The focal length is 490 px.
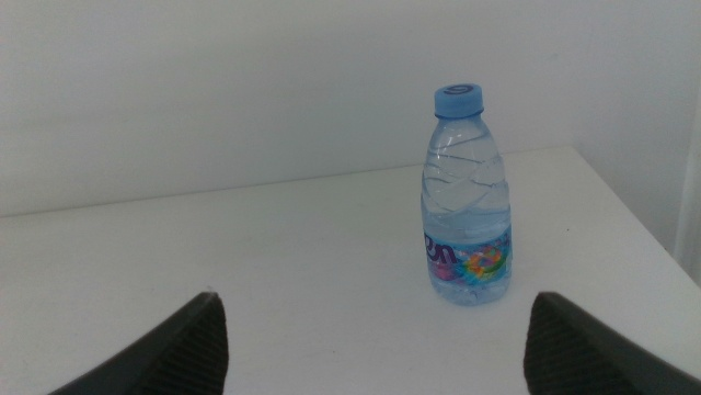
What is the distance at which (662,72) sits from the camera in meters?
0.552

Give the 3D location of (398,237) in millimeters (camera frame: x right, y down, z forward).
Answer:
(46, 40, 484)

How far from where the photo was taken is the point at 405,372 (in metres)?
0.333

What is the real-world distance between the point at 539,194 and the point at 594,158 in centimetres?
14.5

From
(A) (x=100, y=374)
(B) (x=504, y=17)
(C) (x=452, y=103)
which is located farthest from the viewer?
(B) (x=504, y=17)

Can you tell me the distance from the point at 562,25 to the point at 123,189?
1.909 ft

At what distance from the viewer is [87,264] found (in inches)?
20.15

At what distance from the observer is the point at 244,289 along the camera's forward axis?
0.440m

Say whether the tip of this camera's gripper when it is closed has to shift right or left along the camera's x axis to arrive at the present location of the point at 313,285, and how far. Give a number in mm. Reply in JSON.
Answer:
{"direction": "left", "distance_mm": 39}

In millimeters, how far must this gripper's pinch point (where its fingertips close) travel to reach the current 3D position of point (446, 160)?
224

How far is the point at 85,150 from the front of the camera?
651 mm

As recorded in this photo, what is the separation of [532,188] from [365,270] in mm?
214

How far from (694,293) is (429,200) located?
200 millimetres

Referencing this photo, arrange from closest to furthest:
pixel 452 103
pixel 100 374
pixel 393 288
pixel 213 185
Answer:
pixel 100 374 < pixel 452 103 < pixel 393 288 < pixel 213 185

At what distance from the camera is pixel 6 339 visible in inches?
16.51

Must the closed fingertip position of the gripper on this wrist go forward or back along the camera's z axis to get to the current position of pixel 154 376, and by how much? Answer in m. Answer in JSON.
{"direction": "back", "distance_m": 0.037}

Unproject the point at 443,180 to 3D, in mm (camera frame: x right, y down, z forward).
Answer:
(62, -11, 333)

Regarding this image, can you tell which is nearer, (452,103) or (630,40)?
(452,103)

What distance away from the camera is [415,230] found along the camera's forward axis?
490mm

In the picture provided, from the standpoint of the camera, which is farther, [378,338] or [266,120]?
[266,120]

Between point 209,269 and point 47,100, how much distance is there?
1.113 ft

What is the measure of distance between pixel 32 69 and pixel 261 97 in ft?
0.915

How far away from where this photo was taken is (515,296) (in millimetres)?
380

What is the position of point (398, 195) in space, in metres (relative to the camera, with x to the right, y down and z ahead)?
(0.054, -0.001, 0.561)

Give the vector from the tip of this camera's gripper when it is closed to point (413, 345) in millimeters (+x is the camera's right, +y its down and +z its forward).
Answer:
(38, 74, 235)

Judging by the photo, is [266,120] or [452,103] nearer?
[452,103]

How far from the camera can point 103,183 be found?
0.674m
